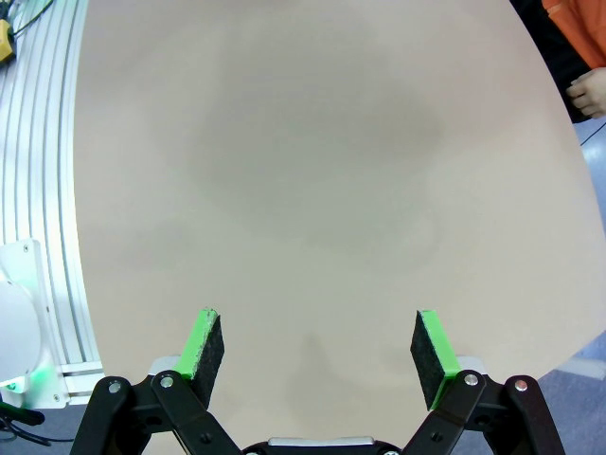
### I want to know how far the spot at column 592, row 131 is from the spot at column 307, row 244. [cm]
116.7

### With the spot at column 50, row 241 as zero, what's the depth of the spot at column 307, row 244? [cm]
-9.9

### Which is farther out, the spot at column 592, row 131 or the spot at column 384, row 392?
spot at column 592, row 131

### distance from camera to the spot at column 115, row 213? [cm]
26.8

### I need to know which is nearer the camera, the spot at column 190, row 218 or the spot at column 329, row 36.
spot at column 190, row 218

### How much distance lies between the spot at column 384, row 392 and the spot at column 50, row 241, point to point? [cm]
45.8

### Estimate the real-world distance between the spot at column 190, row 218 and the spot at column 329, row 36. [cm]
23.6

